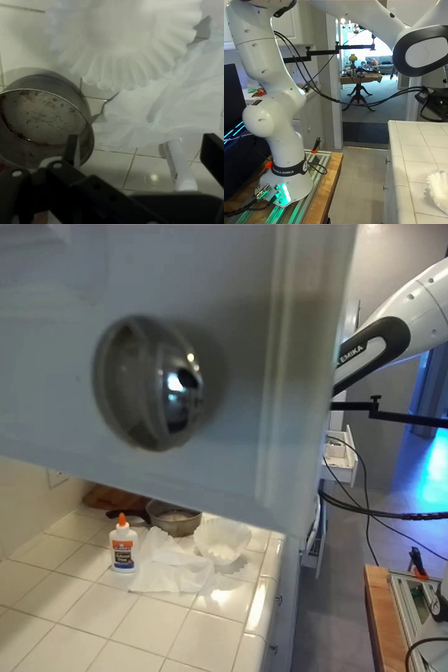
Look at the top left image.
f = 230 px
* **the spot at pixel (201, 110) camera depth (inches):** 14.0
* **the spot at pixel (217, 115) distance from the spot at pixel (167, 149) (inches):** 3.7
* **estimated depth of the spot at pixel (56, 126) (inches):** 14.7
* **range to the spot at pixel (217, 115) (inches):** 14.2
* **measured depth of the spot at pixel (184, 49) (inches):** 9.9
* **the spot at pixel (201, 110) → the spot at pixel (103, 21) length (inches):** 7.8
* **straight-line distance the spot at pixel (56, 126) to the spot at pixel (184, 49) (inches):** 9.0
